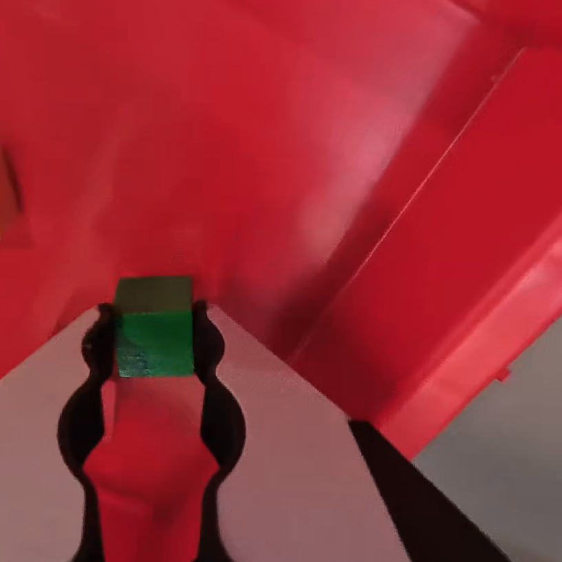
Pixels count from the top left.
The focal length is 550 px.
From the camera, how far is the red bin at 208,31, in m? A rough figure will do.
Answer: I'd estimate 0.14 m.
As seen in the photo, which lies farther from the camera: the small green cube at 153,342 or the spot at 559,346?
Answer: That's the spot at 559,346.
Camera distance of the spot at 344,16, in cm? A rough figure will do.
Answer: Approximately 14 cm.
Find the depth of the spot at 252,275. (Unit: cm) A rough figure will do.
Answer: It's roughly 17 cm from the lens.
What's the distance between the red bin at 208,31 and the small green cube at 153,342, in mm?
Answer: It comes to 73 mm.
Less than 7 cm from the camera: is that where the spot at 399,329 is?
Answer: Nope
